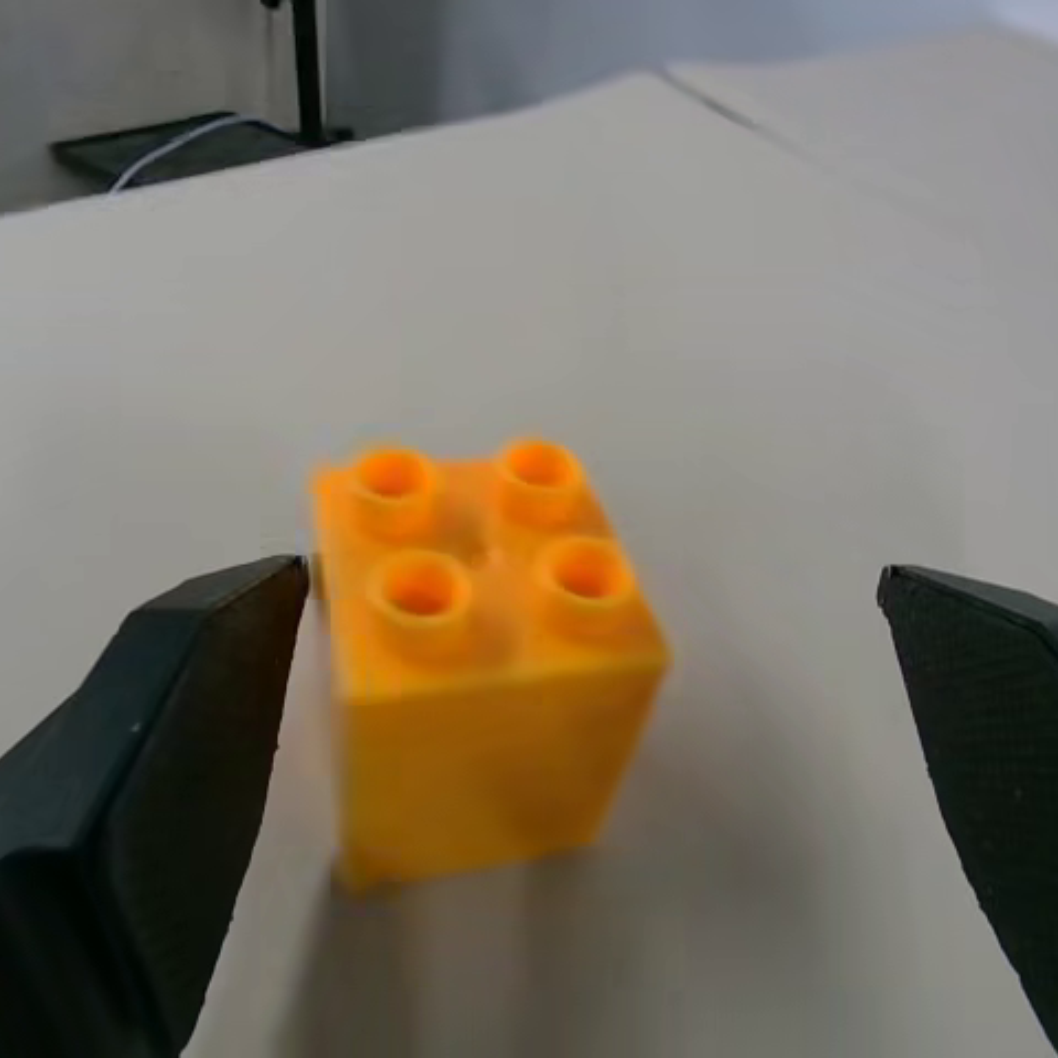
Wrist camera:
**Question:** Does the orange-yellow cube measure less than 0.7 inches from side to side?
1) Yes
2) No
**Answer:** 2

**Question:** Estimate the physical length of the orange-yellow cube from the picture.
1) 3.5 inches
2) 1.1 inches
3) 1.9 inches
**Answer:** 3

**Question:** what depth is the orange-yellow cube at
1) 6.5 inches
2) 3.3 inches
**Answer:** 2

